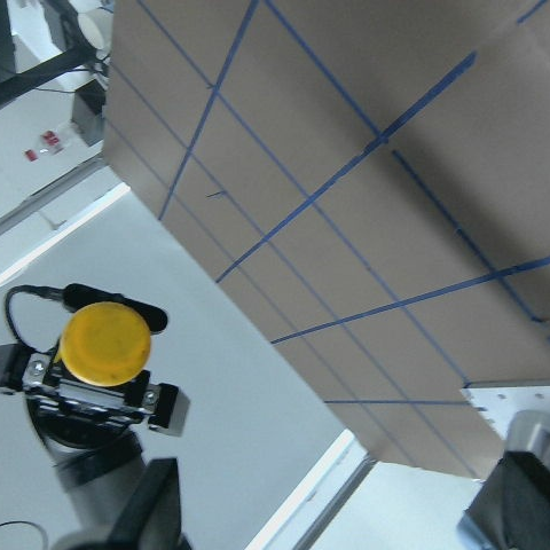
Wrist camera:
Q1. Before I do anything, I need to know how wide the yellow button located at 107,337 is. No need to be exact.
A1. 4 centimetres

